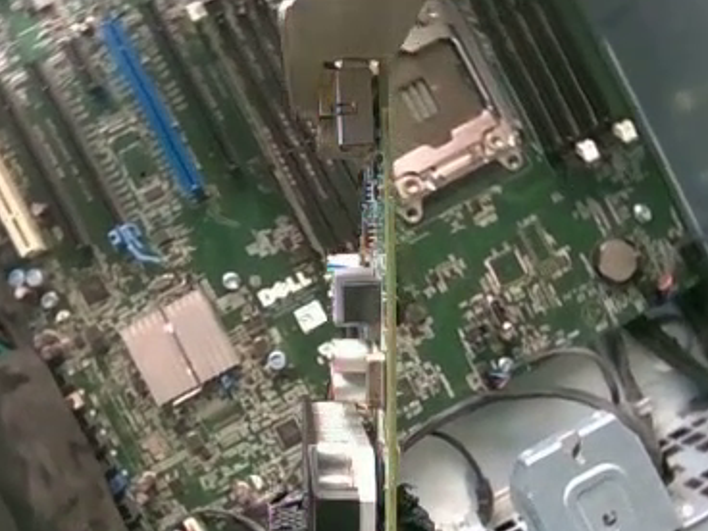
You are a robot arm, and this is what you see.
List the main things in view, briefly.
Motherboard, upright circuit card, heatsink, CPU socket, slots, coin cell battery, cables, metal case parts.

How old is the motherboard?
Can't tell from the photo.

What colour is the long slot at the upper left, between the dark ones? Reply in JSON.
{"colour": "blue"}

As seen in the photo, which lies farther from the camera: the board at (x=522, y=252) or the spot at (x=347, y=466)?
The board.

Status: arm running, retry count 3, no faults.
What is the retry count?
The retry count is 3.

